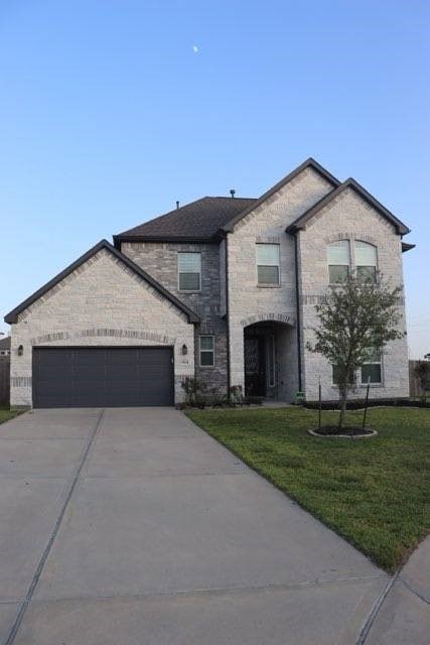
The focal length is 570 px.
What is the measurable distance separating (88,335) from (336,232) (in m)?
9.88

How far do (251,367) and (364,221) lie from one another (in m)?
8.36

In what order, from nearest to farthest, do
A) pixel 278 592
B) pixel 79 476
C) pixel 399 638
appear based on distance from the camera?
1. pixel 399 638
2. pixel 278 592
3. pixel 79 476

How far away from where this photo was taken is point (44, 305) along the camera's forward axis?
19.8m

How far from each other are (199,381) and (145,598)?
1750cm

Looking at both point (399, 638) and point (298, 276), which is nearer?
point (399, 638)

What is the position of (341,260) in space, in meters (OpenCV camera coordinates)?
(4.78, -2.33, 21.64)

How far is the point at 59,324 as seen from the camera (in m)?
19.8

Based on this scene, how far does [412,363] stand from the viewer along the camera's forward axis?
23.8m

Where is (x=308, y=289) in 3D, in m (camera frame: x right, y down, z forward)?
(3.44, -1.20, 21.11)

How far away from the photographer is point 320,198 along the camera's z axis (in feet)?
73.0

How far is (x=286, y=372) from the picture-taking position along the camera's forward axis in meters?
22.5

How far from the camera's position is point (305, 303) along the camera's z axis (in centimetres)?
2102

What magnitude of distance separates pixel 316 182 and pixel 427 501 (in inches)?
685

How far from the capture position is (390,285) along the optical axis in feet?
70.1

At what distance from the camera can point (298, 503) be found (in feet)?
22.1

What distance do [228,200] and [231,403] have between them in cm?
1060

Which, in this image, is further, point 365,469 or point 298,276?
point 298,276

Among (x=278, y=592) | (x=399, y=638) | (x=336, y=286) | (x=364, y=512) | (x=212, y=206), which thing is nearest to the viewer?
(x=399, y=638)

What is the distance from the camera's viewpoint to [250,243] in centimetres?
2139

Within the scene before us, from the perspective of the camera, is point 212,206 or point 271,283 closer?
point 271,283

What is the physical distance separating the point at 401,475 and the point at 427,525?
248 cm

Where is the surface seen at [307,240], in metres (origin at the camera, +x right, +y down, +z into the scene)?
(3.43, -3.04, 21.25)
